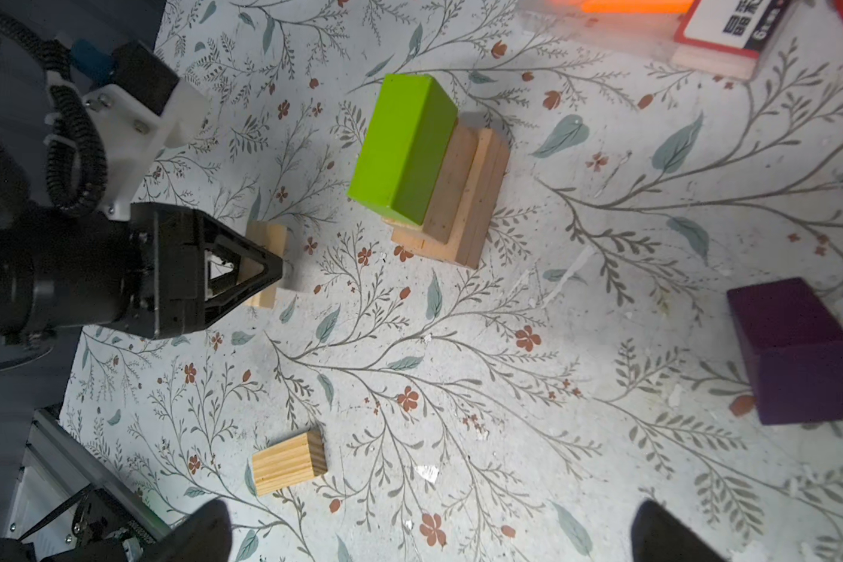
Input: To grab the dark purple block at pixel (794, 340) from the side while staying clear of the tan block at pixel (291, 462), approach from its right or left side, camera's view?
Output: right
Input: Which way should the gripper move sideways to bump into the tan block at pixel (291, 462), right or left, from the camera's view?
Output: left
Input: To drag a cursor across this photo from the lime green block at pixel (414, 113) to the dark purple block at pixel (794, 340), which way would you move the mouse, right or left?
Output: right
